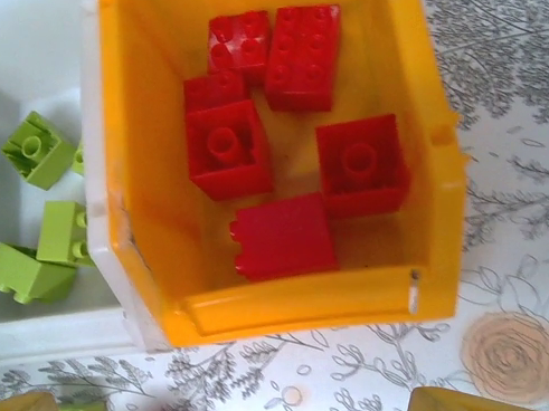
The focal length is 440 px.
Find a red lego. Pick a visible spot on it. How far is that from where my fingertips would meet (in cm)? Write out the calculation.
Where the fingertips would meet: pixel (233, 410), depth: about 9.3 cm
Red lego: pixel (305, 40), depth: about 21.3 cm
Ahead = object depth - fingertip depth = 21.3 - 9.3 = 12.0 cm
Right of the fingertips: about 3.7 cm
Down from the fingertips: about -13.6 cm
Distance = sqrt(ahead^2 + right^2 + down^2) = sqrt(12.0^2 + 3.7^2 + (-13.6)^2) = 18.5 cm
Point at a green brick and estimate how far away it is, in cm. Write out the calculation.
Location: (37, 150)
Edges: (16, 130), (62, 175)
Span in the image = sqrt((62 - 16)^2 + (175 - 130)^2) = 64 px
Actual span: about 3.7 cm
Distance from the camera = focal length * actual span / span in the image = 440 * 3.7 / 64 = 25.4 cm
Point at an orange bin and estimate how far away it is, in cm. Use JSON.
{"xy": [176, 250], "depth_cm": 19.2}
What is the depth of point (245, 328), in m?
0.19
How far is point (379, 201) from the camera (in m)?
0.18
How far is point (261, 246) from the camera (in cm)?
18.9
